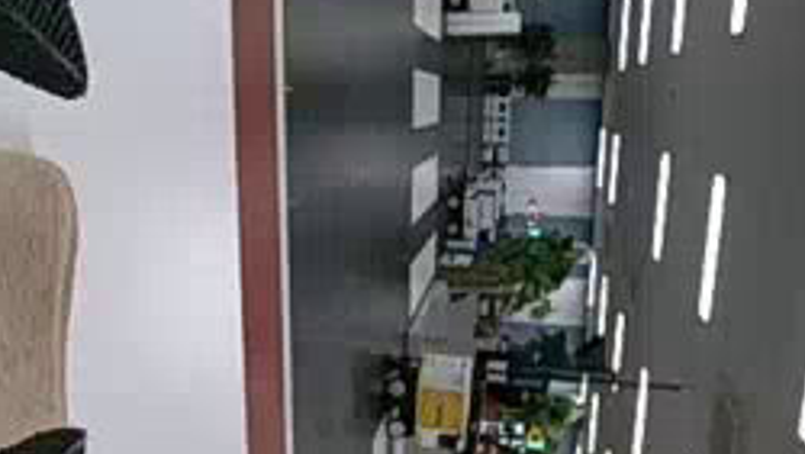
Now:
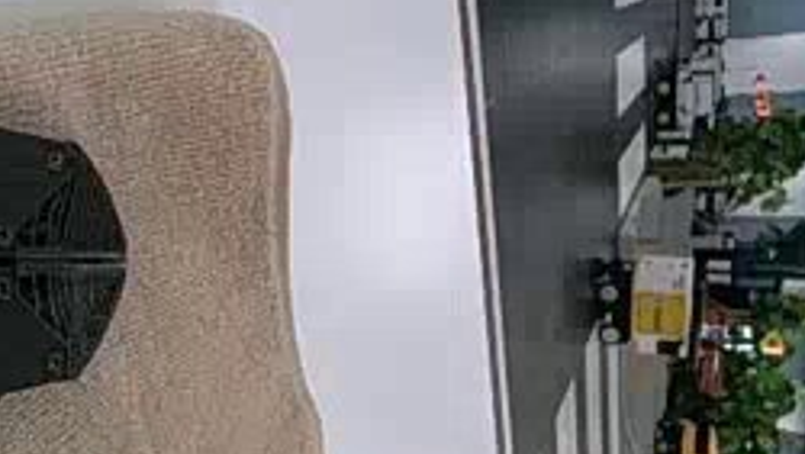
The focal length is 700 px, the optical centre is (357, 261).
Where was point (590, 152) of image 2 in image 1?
[384, 256]
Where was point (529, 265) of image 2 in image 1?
[323, 358]
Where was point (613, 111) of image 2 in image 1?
[407, 219]
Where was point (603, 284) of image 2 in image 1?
[392, 380]
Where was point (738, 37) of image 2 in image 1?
[516, 164]
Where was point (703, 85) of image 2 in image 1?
[486, 203]
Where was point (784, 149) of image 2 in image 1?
[549, 265]
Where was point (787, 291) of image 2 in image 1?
[552, 391]
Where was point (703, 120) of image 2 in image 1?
[485, 234]
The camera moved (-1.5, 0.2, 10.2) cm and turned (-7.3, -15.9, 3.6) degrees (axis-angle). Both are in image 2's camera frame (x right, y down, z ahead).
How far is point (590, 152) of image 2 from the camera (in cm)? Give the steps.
In image 1: (384, 256)
Lens distortion: small
Without the rotation = (384, 256) rotated by (7.3, 15.9, -3.6) degrees = (584, 155)
Disparity in x = 584 − 590 = -6 px, too small to triangulate
Depth by eye ≈ 526.3 cm
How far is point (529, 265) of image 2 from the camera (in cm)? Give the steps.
In image 1: (323, 358)
Lens distortion: small
Without the rotation = (323, 358) rotated by (7.3, 15.9, -3.6) degrees = (523, 265)
Disparity in x = 523 − 529 = -6 px, too small to triangulate
Depth by eye ≈ 382.8 cm
